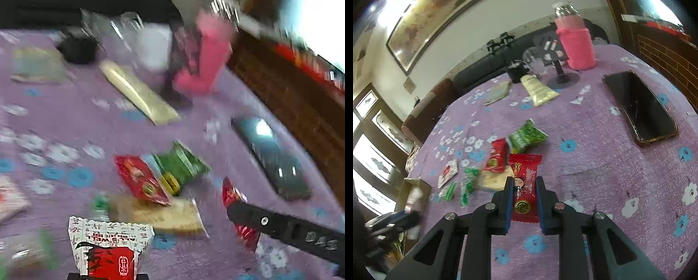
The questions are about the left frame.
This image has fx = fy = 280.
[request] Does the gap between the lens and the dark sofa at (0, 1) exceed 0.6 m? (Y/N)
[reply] Y
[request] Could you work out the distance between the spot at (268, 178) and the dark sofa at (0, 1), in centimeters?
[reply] 128.7 cm
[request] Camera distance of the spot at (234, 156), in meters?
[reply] 0.382 m
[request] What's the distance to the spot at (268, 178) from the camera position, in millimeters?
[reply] 373 mm
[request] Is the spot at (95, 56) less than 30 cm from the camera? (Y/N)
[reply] N
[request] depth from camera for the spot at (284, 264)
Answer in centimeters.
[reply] 26.8 cm
